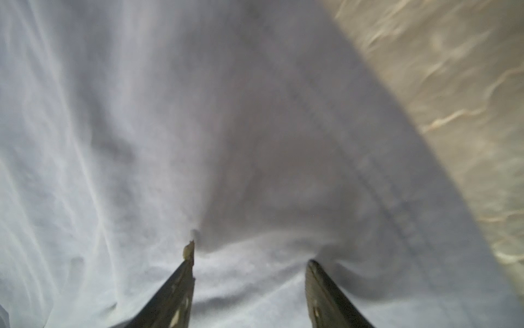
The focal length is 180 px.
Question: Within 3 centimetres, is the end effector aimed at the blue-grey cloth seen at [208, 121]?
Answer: no

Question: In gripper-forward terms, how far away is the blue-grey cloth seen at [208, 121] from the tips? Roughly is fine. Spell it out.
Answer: two centimetres

